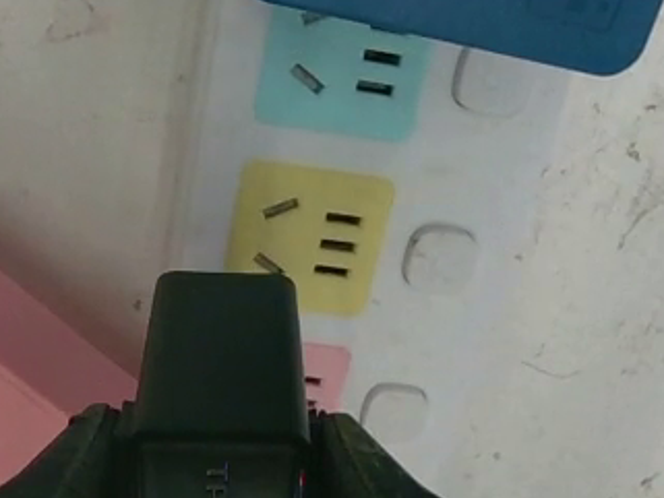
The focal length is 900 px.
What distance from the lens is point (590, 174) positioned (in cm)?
24.0

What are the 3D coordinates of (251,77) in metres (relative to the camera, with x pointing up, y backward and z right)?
(0.035, -0.184, -0.017)

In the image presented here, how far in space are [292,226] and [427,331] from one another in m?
0.043

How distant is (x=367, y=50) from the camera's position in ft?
0.611

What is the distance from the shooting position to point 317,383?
0.216 m

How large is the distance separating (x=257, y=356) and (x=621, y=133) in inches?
5.32

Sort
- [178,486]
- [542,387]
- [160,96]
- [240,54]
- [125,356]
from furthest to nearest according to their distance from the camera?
[542,387]
[125,356]
[160,96]
[240,54]
[178,486]

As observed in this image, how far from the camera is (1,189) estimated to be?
214 mm

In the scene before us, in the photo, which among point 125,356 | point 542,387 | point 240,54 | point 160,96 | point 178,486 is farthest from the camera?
point 542,387

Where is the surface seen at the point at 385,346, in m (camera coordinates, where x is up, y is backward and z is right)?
(-0.023, -0.214, 0.012)

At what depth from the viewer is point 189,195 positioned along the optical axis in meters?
0.193

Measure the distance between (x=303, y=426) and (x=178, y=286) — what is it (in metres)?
0.045

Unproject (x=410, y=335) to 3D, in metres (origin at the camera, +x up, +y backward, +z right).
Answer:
(-0.021, -0.215, 0.018)

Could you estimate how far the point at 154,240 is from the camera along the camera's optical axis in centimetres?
22.6

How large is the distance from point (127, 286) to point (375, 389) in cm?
6.9

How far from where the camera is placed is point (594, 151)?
23.7cm

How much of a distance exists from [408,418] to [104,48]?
11.5 cm

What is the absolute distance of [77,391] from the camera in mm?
183

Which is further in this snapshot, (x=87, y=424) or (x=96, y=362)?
(x=96, y=362)

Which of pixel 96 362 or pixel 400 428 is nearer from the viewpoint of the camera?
pixel 96 362

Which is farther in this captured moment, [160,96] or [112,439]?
[160,96]

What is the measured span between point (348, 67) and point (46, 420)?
9.4 cm

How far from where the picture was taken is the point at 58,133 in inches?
8.32
